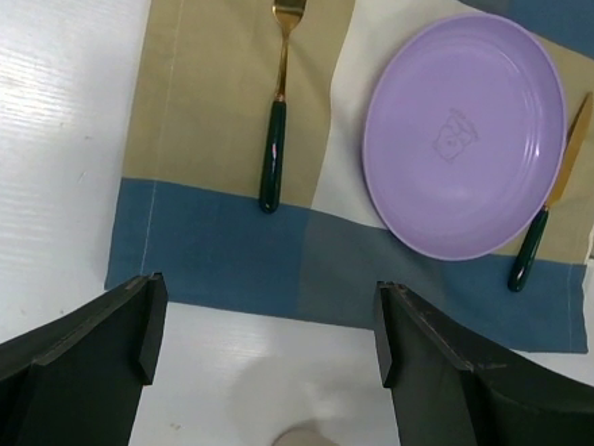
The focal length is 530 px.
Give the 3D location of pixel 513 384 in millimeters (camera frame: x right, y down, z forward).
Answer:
(32, 23, 77)

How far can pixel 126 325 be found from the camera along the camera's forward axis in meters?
0.12

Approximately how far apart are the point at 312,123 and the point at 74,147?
0.17 m

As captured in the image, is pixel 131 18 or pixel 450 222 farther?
pixel 450 222

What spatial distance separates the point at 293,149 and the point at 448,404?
0.33 m

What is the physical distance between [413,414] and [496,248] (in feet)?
1.26

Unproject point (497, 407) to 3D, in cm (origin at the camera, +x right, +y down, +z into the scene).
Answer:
(2.6, 2.4, 6.8)

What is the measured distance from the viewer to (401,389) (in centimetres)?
12.3

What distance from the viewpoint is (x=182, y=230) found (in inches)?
15.16

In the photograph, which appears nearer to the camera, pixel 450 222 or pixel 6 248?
pixel 6 248

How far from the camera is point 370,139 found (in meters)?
0.42

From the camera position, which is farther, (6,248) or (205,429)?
(205,429)

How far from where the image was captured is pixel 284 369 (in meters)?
0.45

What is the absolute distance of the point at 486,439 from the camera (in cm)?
7.1

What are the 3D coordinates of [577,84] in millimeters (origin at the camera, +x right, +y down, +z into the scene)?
(257, -127, 489)

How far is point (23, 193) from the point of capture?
0.35 meters

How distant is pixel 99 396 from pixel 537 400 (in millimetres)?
83

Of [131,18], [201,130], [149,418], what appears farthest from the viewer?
[149,418]

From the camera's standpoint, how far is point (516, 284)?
1.654 ft

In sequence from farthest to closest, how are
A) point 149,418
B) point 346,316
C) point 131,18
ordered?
point 346,316 > point 149,418 > point 131,18

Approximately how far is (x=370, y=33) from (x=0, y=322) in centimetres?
34.0

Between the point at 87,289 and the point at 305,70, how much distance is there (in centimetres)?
22.5

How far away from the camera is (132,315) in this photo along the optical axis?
129mm
